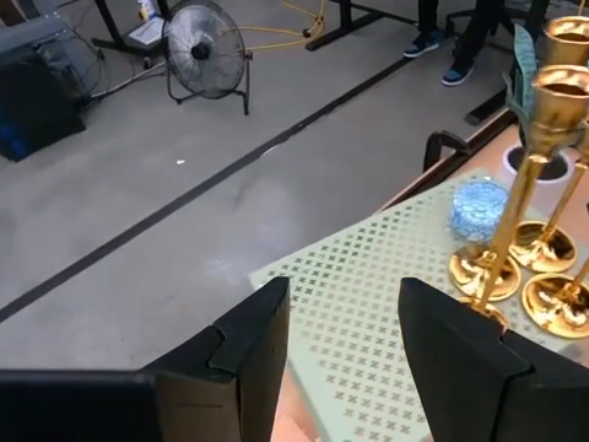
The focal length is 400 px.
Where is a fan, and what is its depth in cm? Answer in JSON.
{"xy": [209, 57], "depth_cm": 227.8}
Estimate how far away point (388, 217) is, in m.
0.456
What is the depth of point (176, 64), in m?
2.318
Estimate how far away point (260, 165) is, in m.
2.103
